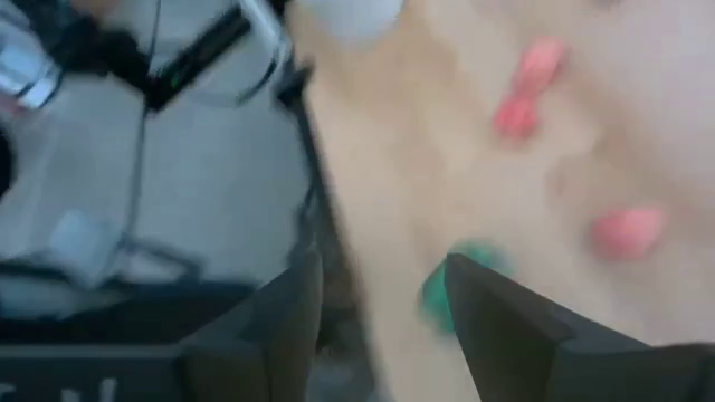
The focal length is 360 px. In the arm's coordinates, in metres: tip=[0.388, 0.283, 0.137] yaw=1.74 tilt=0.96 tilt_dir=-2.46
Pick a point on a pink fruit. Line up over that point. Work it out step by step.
Pink fruit: at (627, 230)
Where the gripper would land: (511, 316)
Gap right in the image: about 0.069 m
Gap up in the image: about 0.037 m
Image right, in the arm's axes = (cos(yaw), sin(yaw)) = (cos(1.74), sin(1.74)) = (-0.168, 0.986)
Image up, in the arm's axes = (-sin(yaw), cos(yaw)) = (-0.986, -0.168)
Move = gap right * image right + gap up * image up = 0.069 * (-0.168, 0.986) + 0.037 * (-0.986, -0.168) = (-0.048, 0.062) m
Goal = tip + move = (0.388, 0.283) + (-0.048, 0.062) = (0.340, 0.345) m
Distance to move = sqrt((-0.048)^2 + 0.062^2) = 0.078 m
Lined up already (within 0.02 m)? 0.078 >= 0.02, so no
